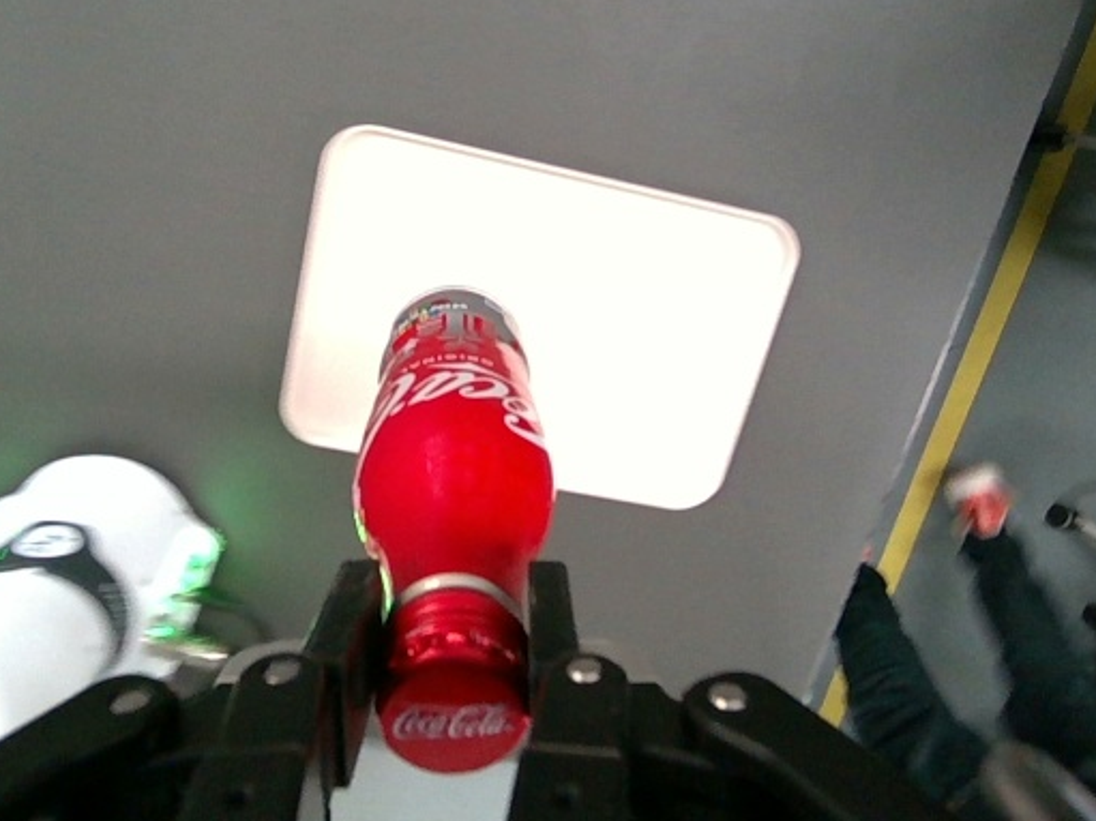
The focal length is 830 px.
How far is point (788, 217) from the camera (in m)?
0.659
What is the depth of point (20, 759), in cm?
9.3
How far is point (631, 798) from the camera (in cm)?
8.9
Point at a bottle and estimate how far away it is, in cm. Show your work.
Location: (453, 470)
Edges: (359, 530), (545, 530)
Size in the image = 545 − 359 = 186 px
Real size ≈ 4.0 cm
Distance from the camera = focal length × real size / size in the image = 830 × 4.0 / 186 = 17.8 cm
